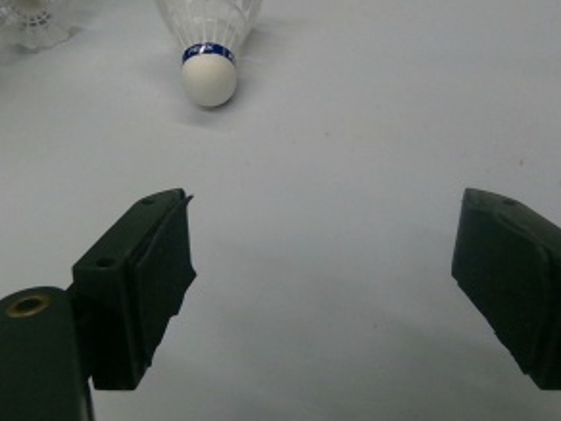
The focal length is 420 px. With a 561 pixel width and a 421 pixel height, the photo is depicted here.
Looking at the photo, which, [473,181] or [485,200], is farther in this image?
[473,181]

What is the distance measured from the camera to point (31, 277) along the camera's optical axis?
0.526 feet

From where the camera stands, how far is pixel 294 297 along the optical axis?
133 millimetres

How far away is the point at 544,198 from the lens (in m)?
0.14

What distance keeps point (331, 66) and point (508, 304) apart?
0.16 metres

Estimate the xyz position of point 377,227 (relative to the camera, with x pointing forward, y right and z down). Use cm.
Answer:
(14.3, 3.3, 0.6)

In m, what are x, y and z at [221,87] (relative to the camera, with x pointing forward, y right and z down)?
(0.191, -0.027, -0.056)

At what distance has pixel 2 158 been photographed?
0.22 metres

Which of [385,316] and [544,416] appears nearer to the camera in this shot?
[544,416]

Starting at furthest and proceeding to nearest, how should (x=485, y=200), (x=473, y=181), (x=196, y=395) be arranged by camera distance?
(x=473, y=181)
(x=196, y=395)
(x=485, y=200)

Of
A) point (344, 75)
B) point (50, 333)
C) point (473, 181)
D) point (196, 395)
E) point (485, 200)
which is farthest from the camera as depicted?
point (344, 75)

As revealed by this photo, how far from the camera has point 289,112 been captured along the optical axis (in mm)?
191

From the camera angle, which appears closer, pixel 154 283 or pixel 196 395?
pixel 154 283

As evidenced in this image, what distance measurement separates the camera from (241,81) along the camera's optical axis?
0.705 ft

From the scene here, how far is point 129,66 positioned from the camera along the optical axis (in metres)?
0.25

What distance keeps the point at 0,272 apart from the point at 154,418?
0.10 meters

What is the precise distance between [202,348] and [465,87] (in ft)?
0.49

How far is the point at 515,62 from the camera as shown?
18.1 cm

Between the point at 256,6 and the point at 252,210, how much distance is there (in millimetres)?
124

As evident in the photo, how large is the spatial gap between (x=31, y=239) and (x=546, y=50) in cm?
23.7

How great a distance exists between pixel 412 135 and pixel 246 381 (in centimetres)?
11.1

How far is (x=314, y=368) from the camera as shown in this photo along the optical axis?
0.386ft

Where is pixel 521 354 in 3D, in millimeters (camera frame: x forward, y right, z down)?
(77, 45, 27)
